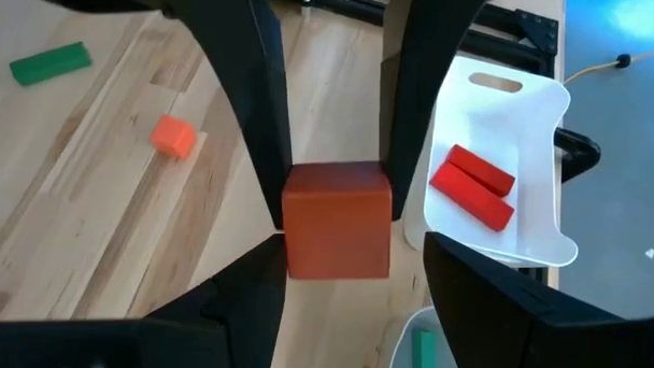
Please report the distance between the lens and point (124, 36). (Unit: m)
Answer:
0.421 m.
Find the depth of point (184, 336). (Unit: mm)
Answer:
45 mm.
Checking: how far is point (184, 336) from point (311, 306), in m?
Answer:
0.306 m.
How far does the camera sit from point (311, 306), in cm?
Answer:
33.5 cm.
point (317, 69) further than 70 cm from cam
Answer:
No.
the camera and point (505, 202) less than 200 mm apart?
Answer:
No.
